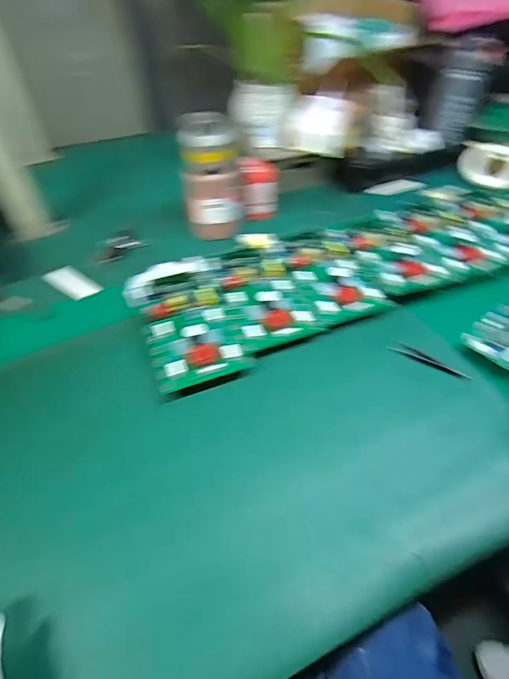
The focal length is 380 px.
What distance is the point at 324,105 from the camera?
2.657ft

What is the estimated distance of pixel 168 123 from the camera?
1.154 meters

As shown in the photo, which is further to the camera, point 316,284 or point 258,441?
point 316,284

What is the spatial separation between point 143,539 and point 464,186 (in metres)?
0.953

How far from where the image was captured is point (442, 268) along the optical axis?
25.57 inches

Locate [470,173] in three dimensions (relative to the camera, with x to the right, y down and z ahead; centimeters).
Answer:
(50.1, -38.6, 89.1)

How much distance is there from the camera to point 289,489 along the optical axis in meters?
0.555

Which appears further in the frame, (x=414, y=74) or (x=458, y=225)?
(x=414, y=74)

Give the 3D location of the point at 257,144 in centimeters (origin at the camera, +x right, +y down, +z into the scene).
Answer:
(0.6, -43.8, 86.4)

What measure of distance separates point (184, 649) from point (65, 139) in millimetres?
1210

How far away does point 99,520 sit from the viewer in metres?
0.459

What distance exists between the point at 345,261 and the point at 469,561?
1.525 ft

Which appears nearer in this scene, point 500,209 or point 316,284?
point 316,284

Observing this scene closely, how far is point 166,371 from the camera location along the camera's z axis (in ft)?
1.747

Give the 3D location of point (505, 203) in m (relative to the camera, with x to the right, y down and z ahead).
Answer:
(0.516, -0.279, 0.791)

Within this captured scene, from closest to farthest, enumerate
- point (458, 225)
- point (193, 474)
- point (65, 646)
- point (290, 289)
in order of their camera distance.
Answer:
point (65, 646), point (193, 474), point (290, 289), point (458, 225)

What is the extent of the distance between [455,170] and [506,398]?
617 millimetres

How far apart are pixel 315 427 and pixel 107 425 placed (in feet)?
0.969

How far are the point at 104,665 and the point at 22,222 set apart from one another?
75.0 cm

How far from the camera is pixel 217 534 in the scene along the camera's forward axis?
52.3cm

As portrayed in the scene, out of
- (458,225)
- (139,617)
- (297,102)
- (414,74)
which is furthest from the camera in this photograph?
(414,74)

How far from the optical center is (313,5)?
988 mm

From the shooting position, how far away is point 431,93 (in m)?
0.889
